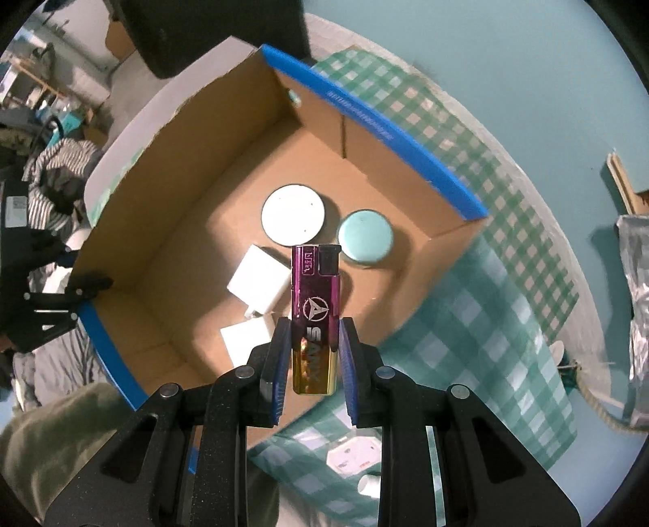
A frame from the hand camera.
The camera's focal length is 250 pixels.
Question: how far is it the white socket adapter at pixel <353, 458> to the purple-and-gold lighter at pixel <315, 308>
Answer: 0.230 m

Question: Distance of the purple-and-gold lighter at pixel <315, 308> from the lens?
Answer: 0.113 m

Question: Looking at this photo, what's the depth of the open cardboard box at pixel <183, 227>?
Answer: 0.270 m

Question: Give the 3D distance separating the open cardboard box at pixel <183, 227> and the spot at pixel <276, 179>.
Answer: 0.127 m

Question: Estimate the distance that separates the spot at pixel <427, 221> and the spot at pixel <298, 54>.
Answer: 1.056 m

